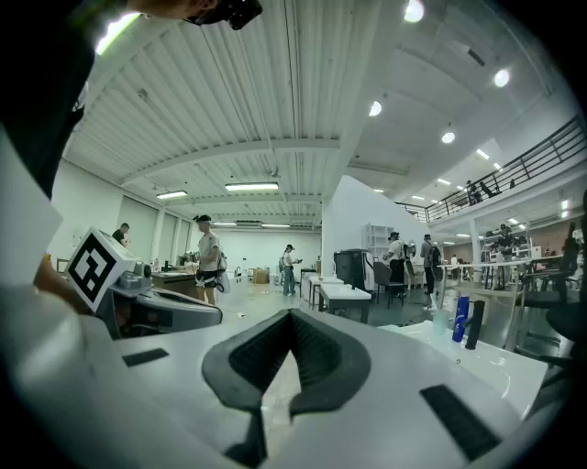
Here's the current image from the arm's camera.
Quick one: pixel (x=372, y=201) nearer the lens than pixel (x=251, y=245)? Write 1 for yes and 0 for no.
=> 1
Quick one: pixel (x=346, y=239) nearer the lens than pixel (x=229, y=211)? Write 1 for yes and 0 for no.
=> 1
6.2 m: is pixel (x=297, y=232) farther than that from the camera? Write 1 for yes and 0 for no.
=> 0
Looking at this photo, what's the depth of pixel (x=262, y=273)?
=> Its depth is about 4.59 m.
Quick one: depth of pixel (x=169, y=252)?
=> 3.88 m from the camera.
I want to know how far pixel (x=251, y=245) is from pixel (x=169, y=252).
=> The distance is about 3.03 m.
